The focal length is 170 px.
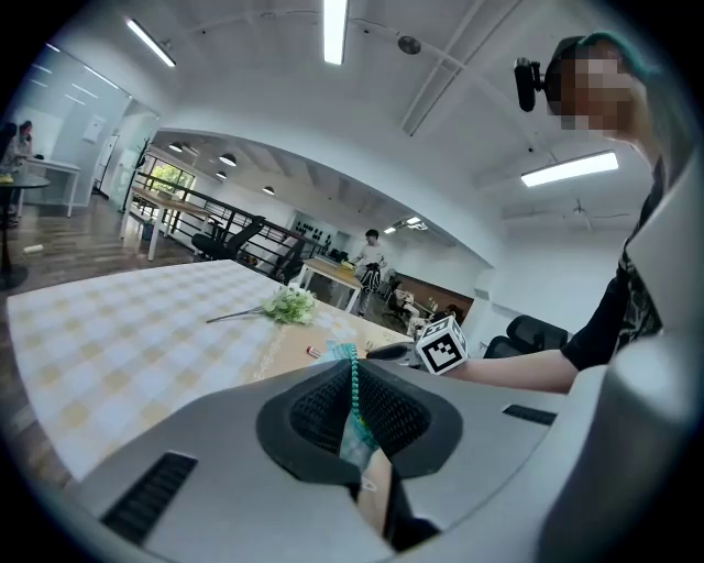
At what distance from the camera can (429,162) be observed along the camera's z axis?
2.53m

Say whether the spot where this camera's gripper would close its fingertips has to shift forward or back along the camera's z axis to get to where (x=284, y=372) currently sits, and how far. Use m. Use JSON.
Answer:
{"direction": "forward", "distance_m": 0.165}

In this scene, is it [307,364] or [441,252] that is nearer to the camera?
[307,364]

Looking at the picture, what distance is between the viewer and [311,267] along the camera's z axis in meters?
2.00

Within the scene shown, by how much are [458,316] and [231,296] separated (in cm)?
417.0

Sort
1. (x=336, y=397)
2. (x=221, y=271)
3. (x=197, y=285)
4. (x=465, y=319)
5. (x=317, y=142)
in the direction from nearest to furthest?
(x=336, y=397)
(x=197, y=285)
(x=221, y=271)
(x=317, y=142)
(x=465, y=319)

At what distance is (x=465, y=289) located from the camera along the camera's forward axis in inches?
143.01

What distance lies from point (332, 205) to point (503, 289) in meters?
4.89

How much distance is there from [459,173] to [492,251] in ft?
5.87

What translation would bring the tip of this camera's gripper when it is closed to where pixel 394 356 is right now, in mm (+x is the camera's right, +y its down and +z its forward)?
(84, 111, 224)

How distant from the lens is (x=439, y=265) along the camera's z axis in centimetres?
471.8

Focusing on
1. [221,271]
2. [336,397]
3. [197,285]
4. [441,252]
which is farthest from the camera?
[441,252]

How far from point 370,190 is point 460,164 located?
1934mm

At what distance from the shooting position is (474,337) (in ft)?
9.76

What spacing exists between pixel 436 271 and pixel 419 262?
0.80 m

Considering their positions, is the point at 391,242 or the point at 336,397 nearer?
the point at 336,397

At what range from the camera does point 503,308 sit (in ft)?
8.74

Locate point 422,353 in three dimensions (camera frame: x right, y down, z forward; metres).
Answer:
(0.115, 0.118, 0.245)

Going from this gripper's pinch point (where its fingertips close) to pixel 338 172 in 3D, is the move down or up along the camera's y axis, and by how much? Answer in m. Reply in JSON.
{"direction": "up", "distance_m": 1.862}

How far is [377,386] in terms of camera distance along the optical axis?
0.08 meters

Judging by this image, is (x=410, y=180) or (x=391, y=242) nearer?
(x=410, y=180)

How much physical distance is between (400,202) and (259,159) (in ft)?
14.30

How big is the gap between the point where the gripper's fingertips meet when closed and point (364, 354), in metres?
0.41

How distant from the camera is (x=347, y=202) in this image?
477.9 cm

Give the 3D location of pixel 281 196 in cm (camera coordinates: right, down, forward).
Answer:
(-212.2, -254.3, 447.5)

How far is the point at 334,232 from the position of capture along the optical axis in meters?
4.95

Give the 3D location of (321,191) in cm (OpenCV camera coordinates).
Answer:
(-89.8, -267.4, 461.3)
